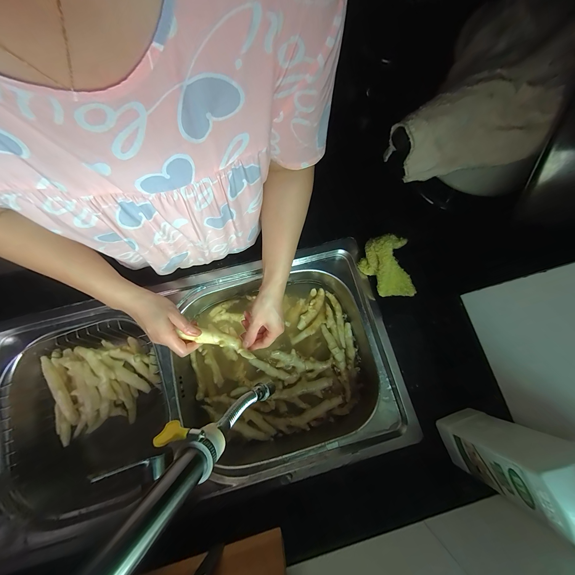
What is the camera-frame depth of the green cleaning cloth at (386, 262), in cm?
49.1
